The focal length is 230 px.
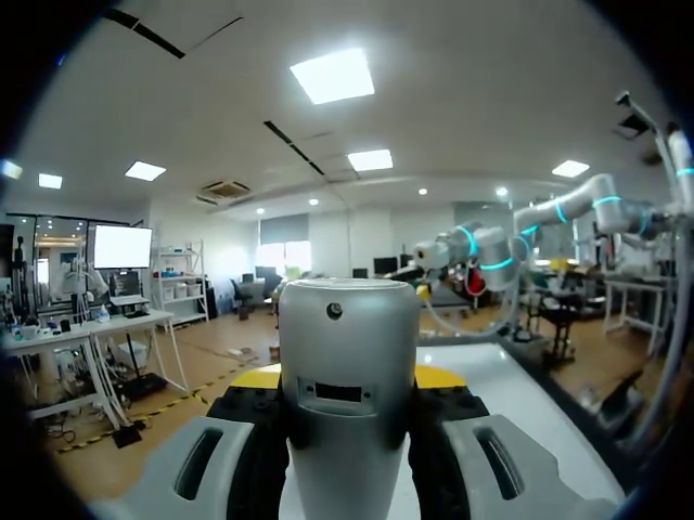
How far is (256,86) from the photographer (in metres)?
1.40

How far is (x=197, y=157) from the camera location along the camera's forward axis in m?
2.34

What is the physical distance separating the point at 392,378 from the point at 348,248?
5329mm

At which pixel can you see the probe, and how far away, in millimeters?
(347, 326), 68 millimeters

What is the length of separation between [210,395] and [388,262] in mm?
4288

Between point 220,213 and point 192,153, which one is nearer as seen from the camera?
point 192,153

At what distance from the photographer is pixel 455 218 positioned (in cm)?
488.4

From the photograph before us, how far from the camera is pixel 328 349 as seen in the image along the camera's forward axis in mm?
68

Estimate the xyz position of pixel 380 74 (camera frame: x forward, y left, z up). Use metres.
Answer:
(1.427, -0.236, 1.655)

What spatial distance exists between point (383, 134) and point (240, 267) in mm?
4784

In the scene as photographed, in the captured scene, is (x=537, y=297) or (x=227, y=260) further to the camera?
(x=227, y=260)

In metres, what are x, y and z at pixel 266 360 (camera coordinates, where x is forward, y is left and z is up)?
(2.426, 1.015, -1.088)

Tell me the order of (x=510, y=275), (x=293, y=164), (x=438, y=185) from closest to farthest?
1. (x=510, y=275)
2. (x=293, y=164)
3. (x=438, y=185)

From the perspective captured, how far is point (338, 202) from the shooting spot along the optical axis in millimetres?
4944

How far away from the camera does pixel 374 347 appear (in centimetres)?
6.8

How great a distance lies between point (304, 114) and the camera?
197.5 cm

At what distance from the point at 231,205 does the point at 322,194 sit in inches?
83.00

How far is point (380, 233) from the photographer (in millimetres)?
5273
